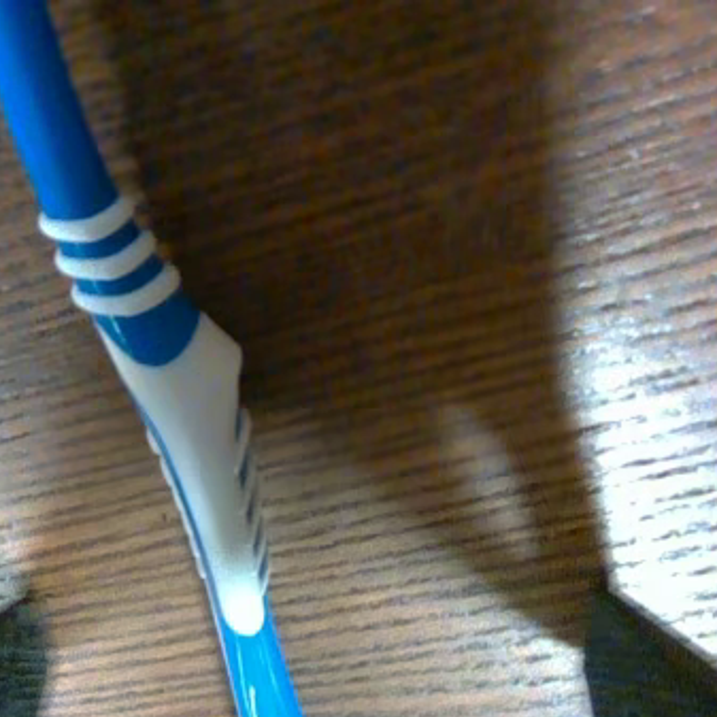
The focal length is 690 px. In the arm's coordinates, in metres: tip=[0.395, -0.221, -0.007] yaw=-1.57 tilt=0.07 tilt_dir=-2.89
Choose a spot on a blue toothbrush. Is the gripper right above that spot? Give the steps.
Blue toothbrush: pixel (177, 358)
Where the gripper would land: (294, 634)
Error right in the picture ≈ -0.011 m
Error up in the picture ≈ 0.048 m
Picture right, in the arm's axes = (cos(yaw), sin(yaw)) = (cos(-1.57), sin(-1.57)) = (0.001, -1.000)
Picture up, in the arm's axes = (-sin(yaw), cos(yaw)) = (1.000, 0.001)
Move = error right × picture right + error up × picture up = -0.011 × (0.001, -1.000) + 0.048 × (1.000, 0.001) = (0.048, 0.011) m
Target = tip + move = (0.395, -0.221) + (0.048, 0.011) = (0.443, -0.210) m
Length of the move = √(0.048² + 0.011²) = 0.049 m
Lined up (within 0.02 m)? 0.049 ≥ 0.02, so no
